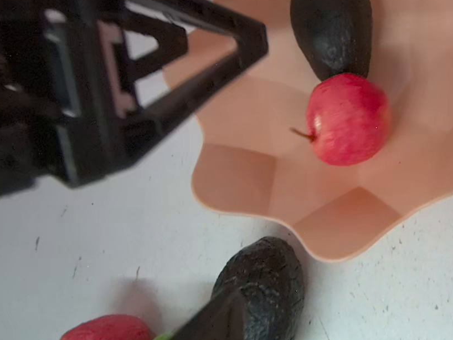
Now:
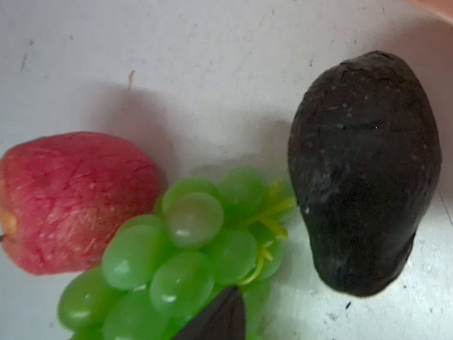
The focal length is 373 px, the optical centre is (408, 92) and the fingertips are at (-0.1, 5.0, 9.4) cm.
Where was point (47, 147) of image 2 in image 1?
[84, 329]
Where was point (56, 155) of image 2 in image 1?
[89, 333]
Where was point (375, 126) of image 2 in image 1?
[249, 287]
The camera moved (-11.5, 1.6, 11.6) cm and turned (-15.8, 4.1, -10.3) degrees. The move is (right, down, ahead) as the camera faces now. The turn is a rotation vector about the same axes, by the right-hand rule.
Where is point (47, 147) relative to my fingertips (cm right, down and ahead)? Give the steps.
Same point in image 1: (84, 329)
Lens distortion: small
Corrected for the turn = (84, 329) rotated by (15.8, -4.1, 10.3) degrees = (45, 156)
Disparity in y = 156 − 147 = 9 px, too small to triangulate
Depth ≈ 15.2 cm
Right of the camera ≈ -14.8 cm
Down from the camera ≈ 2.1 cm
Offset = (right, down, depth) − fingertips = (-14.8, 2.1, 15.2) − (-0.1, 5.0, 9.4) = (-14.7, -2.9, 5.8) cm
Between the fingers? no
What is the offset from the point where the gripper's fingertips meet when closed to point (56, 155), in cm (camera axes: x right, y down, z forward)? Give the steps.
Same point in image 1: (89, 333)
Lens distortion: small
Corrected for the turn = (89, 333) rotated by (15.8, -4.1, 10.3) degrees = (51, 160)
Disparity in x = 51 − 56 = -5 px, too small to triangulate
Depth ≈ 15.1 cm
Right of the camera ≈ -14.3 cm
Down from the camera ≈ 2.4 cm
Offset = (right, down, depth) − fingertips = (-14.3, 2.4, 15.1) − (-0.1, 5.0, 9.4) = (-14.2, -2.6, 5.7) cm
Between the fingers? no
